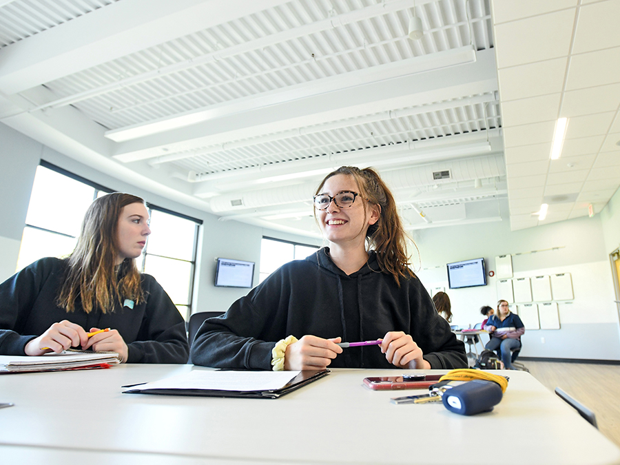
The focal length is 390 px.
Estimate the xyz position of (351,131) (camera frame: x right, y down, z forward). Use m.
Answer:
(0.64, -1.51, 5.85)

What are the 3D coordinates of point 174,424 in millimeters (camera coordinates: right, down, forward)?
(-163, 233, 490)

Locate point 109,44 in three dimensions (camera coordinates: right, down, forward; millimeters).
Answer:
(-1828, -1726, 3745)

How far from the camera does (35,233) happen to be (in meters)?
5.88

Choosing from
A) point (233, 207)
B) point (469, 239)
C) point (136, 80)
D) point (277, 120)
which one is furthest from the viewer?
point (469, 239)

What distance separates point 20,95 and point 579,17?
577 centimetres

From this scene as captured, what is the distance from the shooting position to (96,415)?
540 millimetres

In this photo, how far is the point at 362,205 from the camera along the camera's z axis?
1.48 metres

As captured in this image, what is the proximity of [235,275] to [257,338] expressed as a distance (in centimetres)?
807

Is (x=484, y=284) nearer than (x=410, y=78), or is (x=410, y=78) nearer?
(x=410, y=78)

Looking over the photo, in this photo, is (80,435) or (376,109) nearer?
(80,435)

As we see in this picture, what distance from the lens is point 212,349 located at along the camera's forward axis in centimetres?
116

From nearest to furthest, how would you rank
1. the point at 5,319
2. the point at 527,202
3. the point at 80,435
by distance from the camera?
the point at 80,435
the point at 5,319
the point at 527,202

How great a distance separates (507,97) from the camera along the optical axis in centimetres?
364

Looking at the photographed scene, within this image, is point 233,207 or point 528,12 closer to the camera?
point 528,12

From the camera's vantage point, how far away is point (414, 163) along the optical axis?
6806 mm

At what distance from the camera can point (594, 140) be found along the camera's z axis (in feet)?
14.2

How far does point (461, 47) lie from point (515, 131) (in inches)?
43.6

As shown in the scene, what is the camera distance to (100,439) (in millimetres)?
429

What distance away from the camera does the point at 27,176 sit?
558cm

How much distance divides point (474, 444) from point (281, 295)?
3.50 feet

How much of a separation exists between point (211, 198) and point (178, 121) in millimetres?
3414

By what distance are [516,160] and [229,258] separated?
21.6ft
